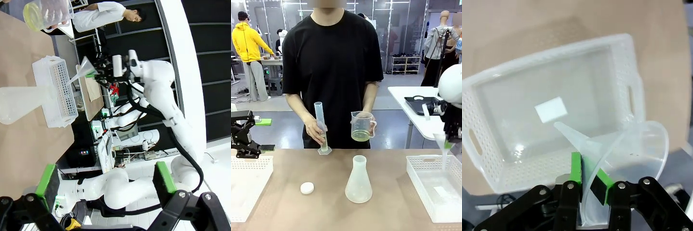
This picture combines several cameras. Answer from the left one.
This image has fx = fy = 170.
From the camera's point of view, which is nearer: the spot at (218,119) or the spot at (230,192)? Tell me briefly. That's the spot at (230,192).
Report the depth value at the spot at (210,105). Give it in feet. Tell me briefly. Roughly 14.2 feet from the viewpoint.
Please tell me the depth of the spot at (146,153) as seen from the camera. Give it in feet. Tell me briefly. About 15.3 feet from the camera.
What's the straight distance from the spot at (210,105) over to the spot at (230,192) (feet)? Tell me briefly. It comes to 8.1 feet.
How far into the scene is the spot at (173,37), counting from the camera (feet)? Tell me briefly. Its depth is about 13.1 feet.
